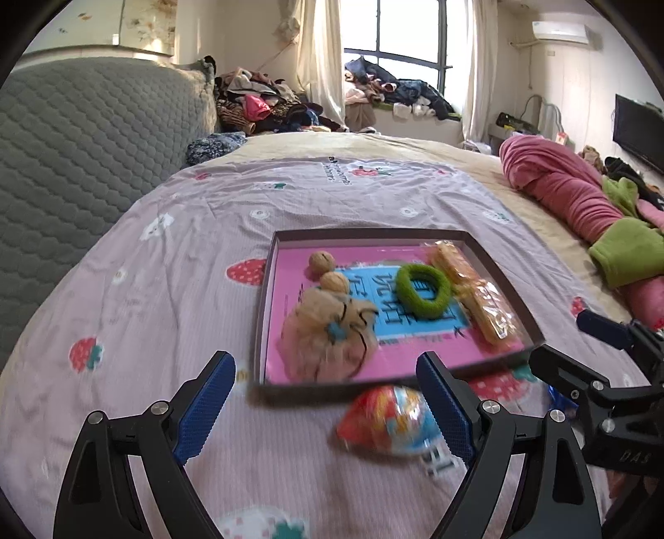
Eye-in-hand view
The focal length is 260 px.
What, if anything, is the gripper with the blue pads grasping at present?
Nothing; its jaws are empty.
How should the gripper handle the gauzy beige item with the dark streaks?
Pinch it gently to avoid snagging the fabric.
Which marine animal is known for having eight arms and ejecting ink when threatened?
The octopus.
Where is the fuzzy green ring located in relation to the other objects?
The fuzzy green ring is in the pink-bottomed tray, next to the clear-wrapped packages.
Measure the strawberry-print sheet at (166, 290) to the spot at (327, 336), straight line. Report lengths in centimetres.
approximately 22.7 centimeters
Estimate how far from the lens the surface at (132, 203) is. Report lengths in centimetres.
approximately 57.3 centimeters
